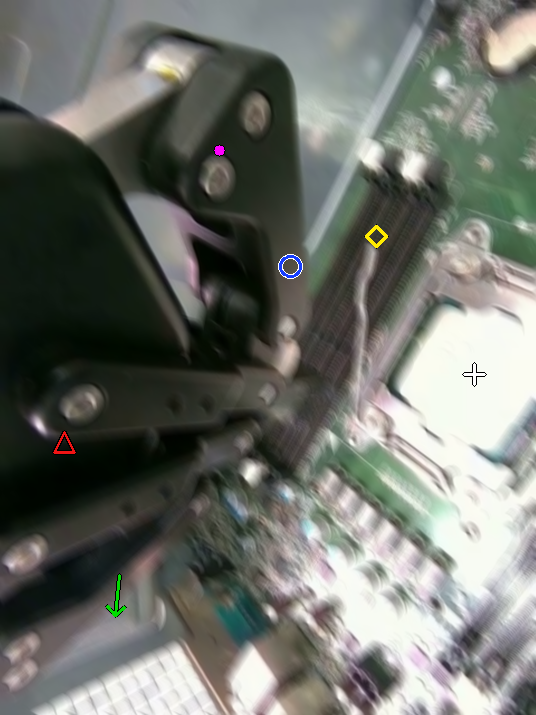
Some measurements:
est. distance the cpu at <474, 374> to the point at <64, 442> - 13.5 centimeters
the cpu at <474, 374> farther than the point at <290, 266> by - 5.5 centimeters
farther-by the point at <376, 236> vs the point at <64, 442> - 12.1 centimeters
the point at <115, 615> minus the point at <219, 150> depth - 11.6 centimeters
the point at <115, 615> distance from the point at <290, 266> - 16.9 centimeters
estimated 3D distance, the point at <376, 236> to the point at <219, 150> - 13.6 centimeters
